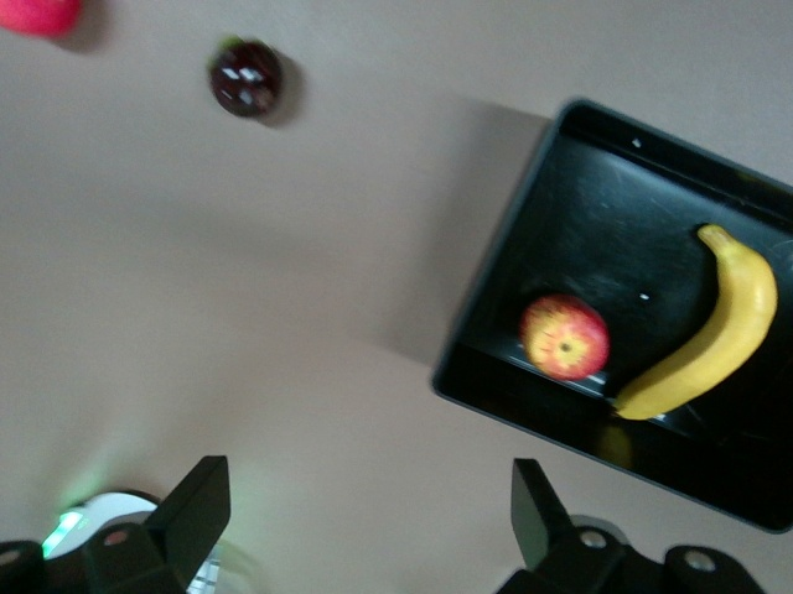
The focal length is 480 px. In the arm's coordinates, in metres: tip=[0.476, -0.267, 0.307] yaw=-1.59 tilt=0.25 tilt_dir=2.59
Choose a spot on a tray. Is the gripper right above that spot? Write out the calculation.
Tray: pixel (584, 187)
Where the gripper would land: (430, 269)
Offset right in the image ≈ 0.134 m
Offset up in the image ≈ 0.077 m
Image right, in the arm's axes = (cos(yaw), sin(yaw)) = (cos(-1.59), sin(-1.59)) = (-0.019, -1.000)
Image up, in the arm's axes = (-sin(yaw), cos(yaw)) = (1.000, -0.019)
Move = offset right · image right + offset up · image up = 0.134 · (-0.019, -1.000) + 0.077 · (1.000, -0.019) = (0.074, -0.135) m
Goal = tip + move = (0.476, -0.267) + (0.074, -0.135) = (0.550, -0.402) m
Distance to move = √(0.074² + (-0.135)²) = 0.154 m
Lined up (within 0.02 m)? 0.154 ≥ 0.02, so no
